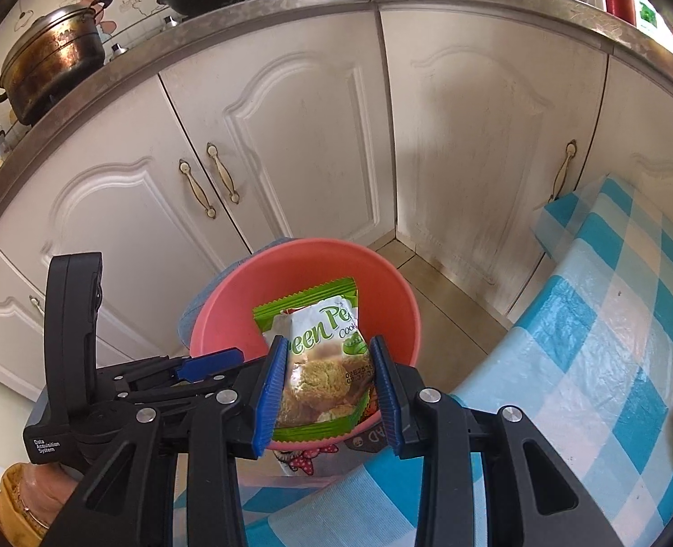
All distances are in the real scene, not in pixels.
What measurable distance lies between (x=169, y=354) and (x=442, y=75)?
0.868 m

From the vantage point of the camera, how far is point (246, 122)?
1.302 feet

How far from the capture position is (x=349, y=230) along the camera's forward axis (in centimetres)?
73.4

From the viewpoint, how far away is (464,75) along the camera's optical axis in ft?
1.104

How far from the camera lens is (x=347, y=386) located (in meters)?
0.105

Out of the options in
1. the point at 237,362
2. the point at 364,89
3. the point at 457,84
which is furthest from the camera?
the point at 364,89

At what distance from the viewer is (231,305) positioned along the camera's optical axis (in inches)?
11.53

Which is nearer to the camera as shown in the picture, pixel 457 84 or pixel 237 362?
pixel 237 362

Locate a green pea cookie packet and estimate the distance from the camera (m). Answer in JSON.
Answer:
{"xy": [326, 368], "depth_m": 0.108}

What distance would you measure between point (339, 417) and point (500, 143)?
0.474m

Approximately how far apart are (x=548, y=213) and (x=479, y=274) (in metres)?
0.302

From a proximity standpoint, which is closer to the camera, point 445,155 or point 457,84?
point 457,84

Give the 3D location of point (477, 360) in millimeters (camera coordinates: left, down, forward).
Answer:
(-377, 232, 646)

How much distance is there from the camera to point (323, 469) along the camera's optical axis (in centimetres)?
35.6

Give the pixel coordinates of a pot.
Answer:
[56,61]

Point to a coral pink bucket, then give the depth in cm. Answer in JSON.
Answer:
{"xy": [308, 248], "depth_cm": 30.5}

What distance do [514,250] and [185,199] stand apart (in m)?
0.632

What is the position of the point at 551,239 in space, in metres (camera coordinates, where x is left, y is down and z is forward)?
(-0.348, -0.055, 0.349)

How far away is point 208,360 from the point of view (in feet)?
0.619

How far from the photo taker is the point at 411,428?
67 millimetres
